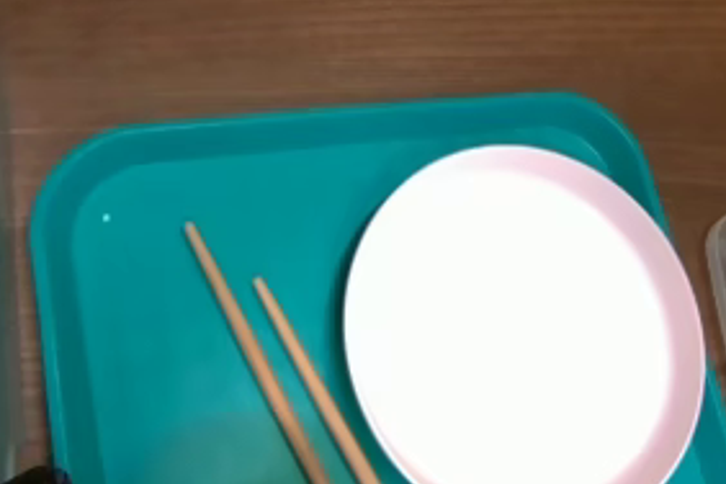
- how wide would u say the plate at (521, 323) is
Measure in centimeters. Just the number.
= 18.4
